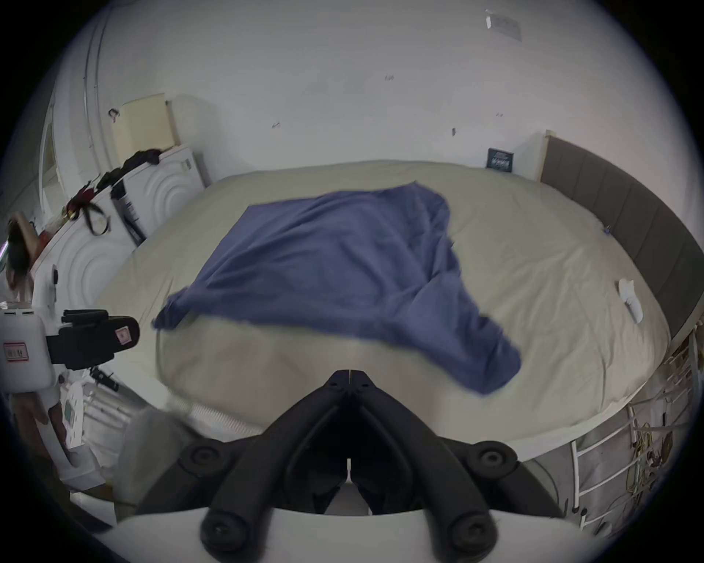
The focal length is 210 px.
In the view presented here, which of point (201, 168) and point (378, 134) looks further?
point (201, 168)

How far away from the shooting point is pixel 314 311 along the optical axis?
28.0 centimetres

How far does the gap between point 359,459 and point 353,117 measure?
1.225 m

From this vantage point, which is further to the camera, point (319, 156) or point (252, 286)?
point (319, 156)

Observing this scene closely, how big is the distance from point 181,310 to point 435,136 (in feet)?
4.109

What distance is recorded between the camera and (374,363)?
23.3 cm

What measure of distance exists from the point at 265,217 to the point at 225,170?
104.8 cm

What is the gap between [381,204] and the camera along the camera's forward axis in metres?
0.486

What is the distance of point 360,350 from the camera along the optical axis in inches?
9.71

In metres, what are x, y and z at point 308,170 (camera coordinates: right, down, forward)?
(-0.212, -0.541, 0.902)

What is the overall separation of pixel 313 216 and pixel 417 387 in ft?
1.371

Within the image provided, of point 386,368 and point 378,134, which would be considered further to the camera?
point 378,134

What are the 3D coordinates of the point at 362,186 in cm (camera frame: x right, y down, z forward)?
(3.3, -31.7, 64.4)

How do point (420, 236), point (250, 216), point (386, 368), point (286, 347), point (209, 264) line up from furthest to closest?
point (250, 216) > point (209, 264) > point (420, 236) > point (286, 347) > point (386, 368)

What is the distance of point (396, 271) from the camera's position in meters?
0.323

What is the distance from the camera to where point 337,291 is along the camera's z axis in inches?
12.16

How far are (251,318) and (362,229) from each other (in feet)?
0.873

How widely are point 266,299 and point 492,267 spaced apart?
0.401 metres

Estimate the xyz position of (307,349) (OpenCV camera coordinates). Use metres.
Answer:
(-0.057, 0.086, 0.252)

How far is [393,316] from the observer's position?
24.7 cm

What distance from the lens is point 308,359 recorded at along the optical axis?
24.3 cm

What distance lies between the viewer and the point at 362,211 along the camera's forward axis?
47.0 centimetres

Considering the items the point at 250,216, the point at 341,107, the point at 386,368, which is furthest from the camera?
the point at 341,107
